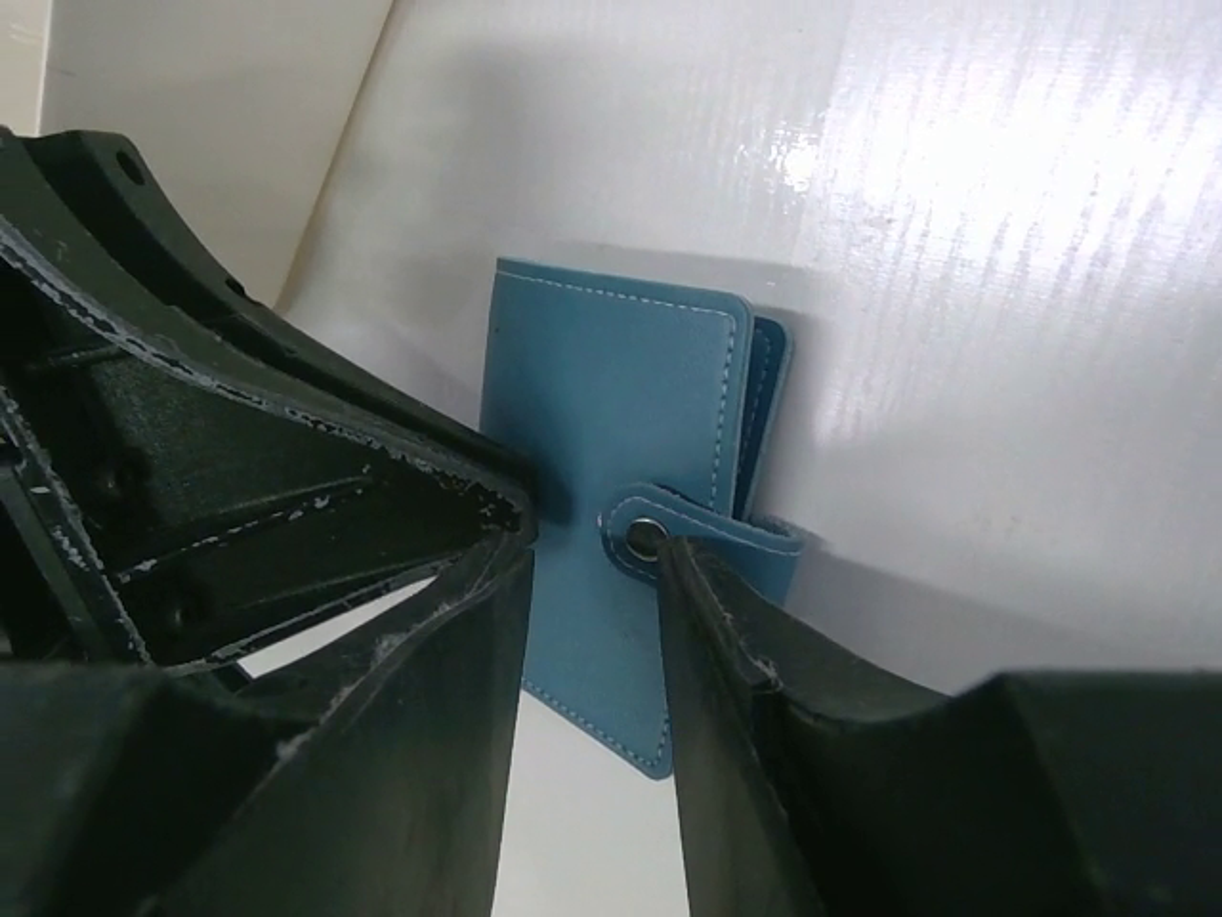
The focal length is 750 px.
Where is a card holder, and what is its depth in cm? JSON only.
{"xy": [638, 386], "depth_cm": 15.5}
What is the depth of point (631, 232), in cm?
17.2
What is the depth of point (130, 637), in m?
0.14
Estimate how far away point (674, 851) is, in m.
0.19
